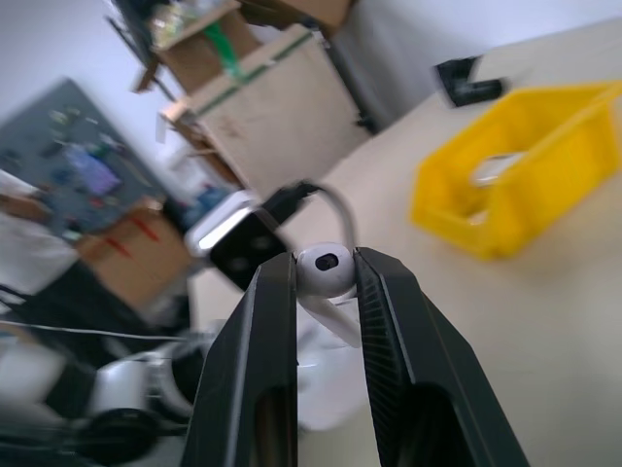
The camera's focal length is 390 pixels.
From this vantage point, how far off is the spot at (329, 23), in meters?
Its depth is about 0.967 meters.

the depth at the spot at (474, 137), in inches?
Depth: 17.1 inches.

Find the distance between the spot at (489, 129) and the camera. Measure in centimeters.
Roughly 43.8 centimeters.

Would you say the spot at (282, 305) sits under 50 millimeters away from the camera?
No.

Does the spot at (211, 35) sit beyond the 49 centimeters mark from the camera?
Yes.

